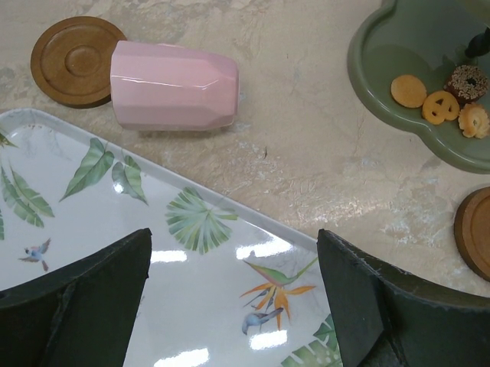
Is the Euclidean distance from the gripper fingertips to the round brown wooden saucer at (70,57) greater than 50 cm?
No.
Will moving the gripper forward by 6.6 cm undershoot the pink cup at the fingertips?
Yes.
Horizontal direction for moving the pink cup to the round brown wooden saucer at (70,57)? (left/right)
left
